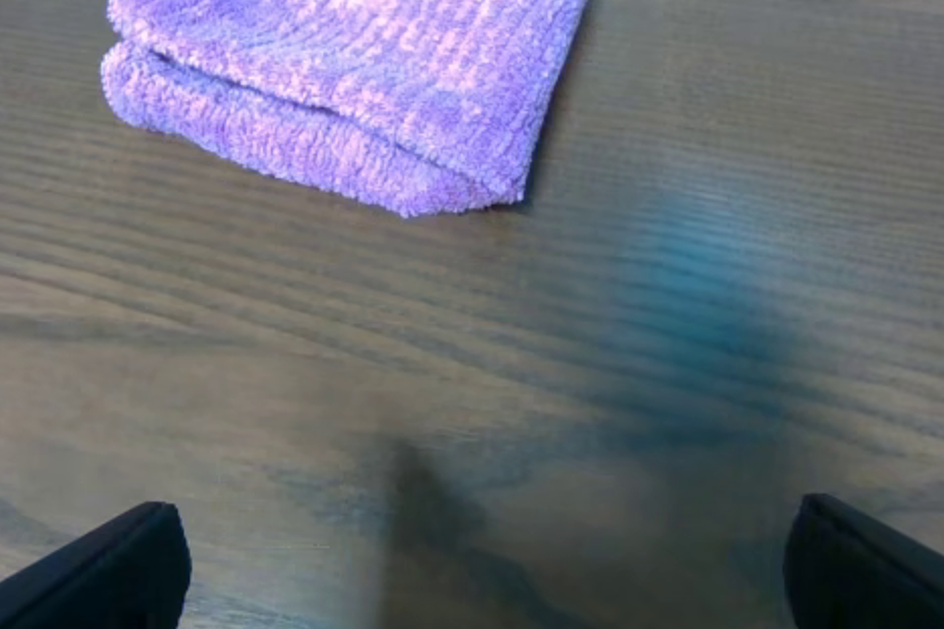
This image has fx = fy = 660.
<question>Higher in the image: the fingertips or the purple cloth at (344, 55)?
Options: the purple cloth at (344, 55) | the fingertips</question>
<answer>the purple cloth at (344, 55)</answer>
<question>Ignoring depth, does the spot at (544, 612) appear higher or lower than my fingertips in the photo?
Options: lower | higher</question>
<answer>lower</answer>
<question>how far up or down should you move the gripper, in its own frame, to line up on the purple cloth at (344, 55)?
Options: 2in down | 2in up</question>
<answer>2in up</answer>
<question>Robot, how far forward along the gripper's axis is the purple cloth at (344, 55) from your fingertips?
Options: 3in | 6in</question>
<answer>6in</answer>
